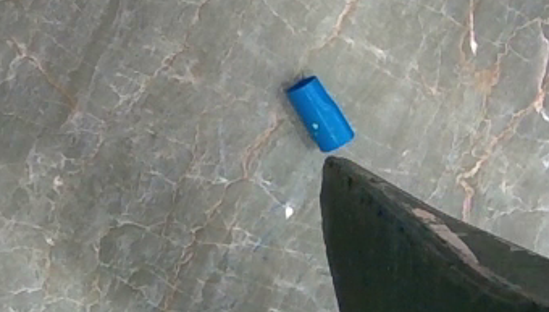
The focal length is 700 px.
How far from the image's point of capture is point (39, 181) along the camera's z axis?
0.965ft

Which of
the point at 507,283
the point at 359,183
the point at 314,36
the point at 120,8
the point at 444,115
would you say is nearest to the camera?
the point at 507,283

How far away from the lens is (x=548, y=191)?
351 millimetres

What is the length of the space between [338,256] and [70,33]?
7.39 inches

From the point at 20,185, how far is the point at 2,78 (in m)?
0.047

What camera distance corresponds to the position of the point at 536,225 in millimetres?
353

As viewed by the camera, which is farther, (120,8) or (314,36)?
(314,36)

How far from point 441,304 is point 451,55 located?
24.5 cm

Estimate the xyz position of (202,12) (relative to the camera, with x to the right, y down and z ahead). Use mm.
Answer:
(-31, -62, 300)

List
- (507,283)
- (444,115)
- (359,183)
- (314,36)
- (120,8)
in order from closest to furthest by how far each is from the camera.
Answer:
1. (507,283)
2. (359,183)
3. (120,8)
4. (314,36)
5. (444,115)

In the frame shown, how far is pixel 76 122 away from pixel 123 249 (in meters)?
0.060

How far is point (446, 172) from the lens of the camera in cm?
33.8

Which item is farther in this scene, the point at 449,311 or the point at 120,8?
the point at 120,8

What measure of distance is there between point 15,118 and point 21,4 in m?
0.050

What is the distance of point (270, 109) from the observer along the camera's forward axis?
314 millimetres

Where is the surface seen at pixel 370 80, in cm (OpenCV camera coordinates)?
(4.1, -3.4, 32.3)

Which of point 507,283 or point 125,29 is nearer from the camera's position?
point 507,283

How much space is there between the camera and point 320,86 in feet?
1.022

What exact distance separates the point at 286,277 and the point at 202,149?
0.069m

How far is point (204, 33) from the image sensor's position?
0.301 metres

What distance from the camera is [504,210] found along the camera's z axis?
13.69 inches

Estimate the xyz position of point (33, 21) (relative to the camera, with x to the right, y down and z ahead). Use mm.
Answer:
(-103, -57, 282)

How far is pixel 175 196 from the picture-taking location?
310 mm
